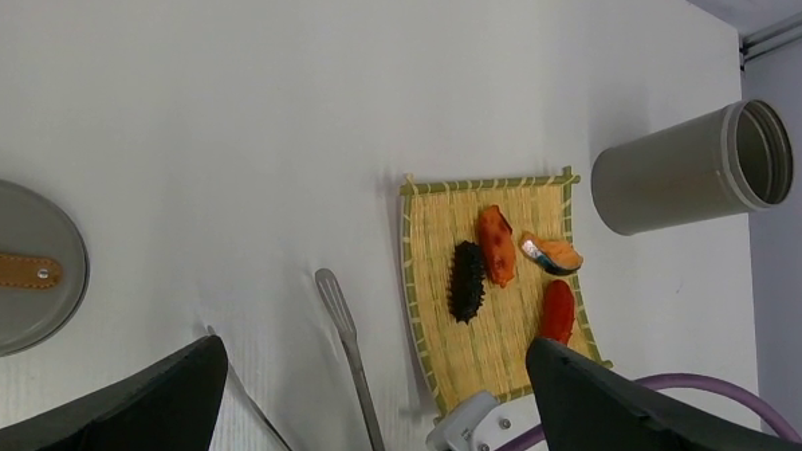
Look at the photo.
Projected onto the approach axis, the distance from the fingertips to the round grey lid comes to 15 cm.
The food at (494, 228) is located 36 cm from the end effector's fingertips.
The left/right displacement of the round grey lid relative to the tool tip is 23 cm to the left.
